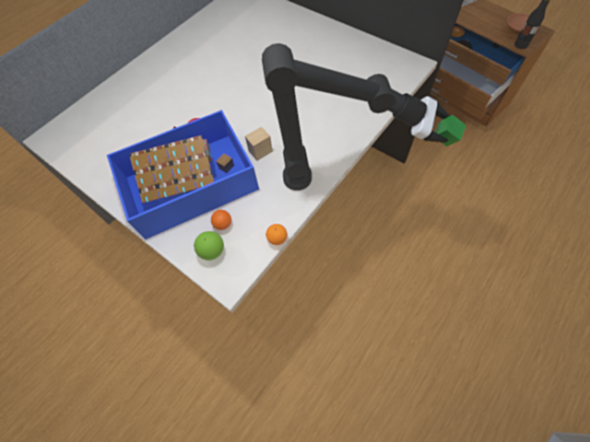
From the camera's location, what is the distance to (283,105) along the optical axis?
852 millimetres

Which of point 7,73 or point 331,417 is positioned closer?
point 7,73

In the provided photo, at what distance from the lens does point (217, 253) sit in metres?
1.011

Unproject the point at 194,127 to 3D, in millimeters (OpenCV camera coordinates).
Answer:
(-325, -301, 1167)

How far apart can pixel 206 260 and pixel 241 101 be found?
64.4cm

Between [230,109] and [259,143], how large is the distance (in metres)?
0.273

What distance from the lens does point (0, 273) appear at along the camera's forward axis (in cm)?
177.0

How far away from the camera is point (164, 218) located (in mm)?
1057

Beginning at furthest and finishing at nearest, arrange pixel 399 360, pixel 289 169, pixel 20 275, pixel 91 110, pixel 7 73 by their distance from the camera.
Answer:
pixel 20 275, pixel 399 360, pixel 91 110, pixel 7 73, pixel 289 169

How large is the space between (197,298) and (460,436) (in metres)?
1.196

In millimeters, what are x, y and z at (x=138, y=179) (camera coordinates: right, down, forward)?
(-464, -125, 1076)

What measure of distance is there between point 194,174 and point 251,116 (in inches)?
14.21

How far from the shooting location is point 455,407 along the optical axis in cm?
140.3

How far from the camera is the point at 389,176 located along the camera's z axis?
1920mm

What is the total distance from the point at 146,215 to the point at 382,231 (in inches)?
44.73

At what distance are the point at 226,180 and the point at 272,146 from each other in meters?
0.265

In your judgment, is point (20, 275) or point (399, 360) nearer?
point (399, 360)

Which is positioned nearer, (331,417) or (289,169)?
(289,169)

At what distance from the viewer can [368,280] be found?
165.9 centimetres

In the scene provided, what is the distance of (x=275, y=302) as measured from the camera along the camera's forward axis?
64.31 inches

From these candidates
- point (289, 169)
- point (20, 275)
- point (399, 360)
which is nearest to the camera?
point (289, 169)

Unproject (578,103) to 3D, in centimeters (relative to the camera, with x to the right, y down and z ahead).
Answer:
(163.3, -67.7, 208.8)

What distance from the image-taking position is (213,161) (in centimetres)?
121.9
